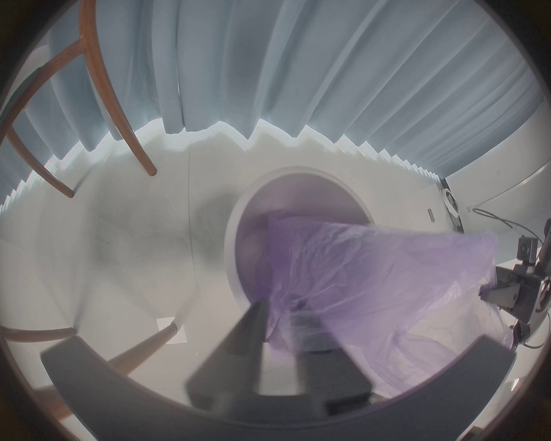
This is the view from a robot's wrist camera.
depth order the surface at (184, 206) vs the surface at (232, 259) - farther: The surface at (184, 206).
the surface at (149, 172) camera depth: 329 millimeters.
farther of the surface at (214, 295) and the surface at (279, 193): The surface at (214, 295).
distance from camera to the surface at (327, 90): 405 millimeters.
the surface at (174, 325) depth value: 251 millimeters.
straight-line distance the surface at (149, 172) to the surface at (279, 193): 388 millimeters.
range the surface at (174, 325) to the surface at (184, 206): 292 millimeters.
